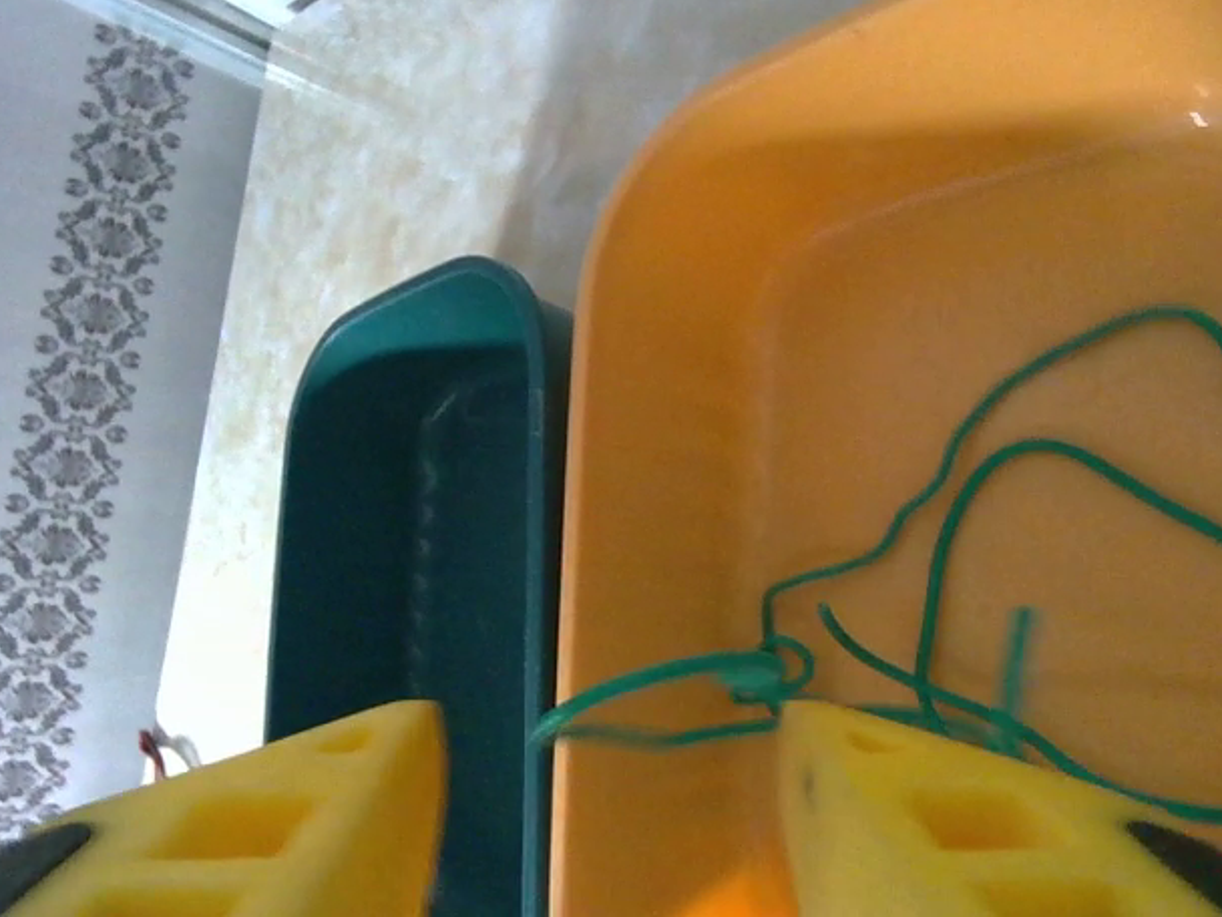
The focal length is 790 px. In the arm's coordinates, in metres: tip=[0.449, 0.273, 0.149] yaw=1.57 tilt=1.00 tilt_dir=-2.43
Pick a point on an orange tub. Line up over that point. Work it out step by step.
Orange tub: at (656, 314)
Where the gripper would land: (1006, 688)
Offset right in the picture: about -0.063 m
Offset up in the picture: about 0.097 m
Picture right, in the arm's axes = (cos(yaw), sin(yaw)) = (cos(1.57), sin(1.57)) = (0.001, 1.000)
Picture up, in the arm's axes = (-sin(yaw), cos(yaw)) = (-1.000, 0.001)
Move = offset right * picture right + offset up * picture up = -0.063 * (0.001, 1.000) + 0.097 * (-1.000, 0.001) = (-0.097, -0.063) m
Goal = tip + move = (0.449, 0.273) + (-0.097, -0.063) = (0.352, 0.210) m
Length of the move = sqrt((-0.097)^2 + (-0.063)^2) = 0.116 m
Lined up before moving (within 0.02 m)? 0.116 >= 0.02, so no
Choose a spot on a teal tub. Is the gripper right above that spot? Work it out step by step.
Teal tub: at (404, 495)
Where the gripper would land: (1006, 688)
Offset right in the picture: about -0.239 m
Offset up in the picture: about 0.073 m
Picture right, in the arm's axes = (cos(yaw), sin(yaw)) = (cos(1.57), sin(1.57)) = (0.001, 1.000)
Picture up, in the arm's axes = (-sin(yaw), cos(yaw)) = (-1.000, 0.001)
Move = offset right * picture right + offset up * picture up = -0.239 * (0.001, 1.000) + 0.073 * (-1.000, 0.001) = (-0.073, -0.239) m
Goal = tip + move = (0.449, 0.273) + (-0.073, -0.239) = (0.376, 0.034) m
Length of the move = sqrt((-0.073)^2 + (-0.239)^2) = 0.250 m
Lined up (within 0.02 m)? 0.250 >= 0.02, so no
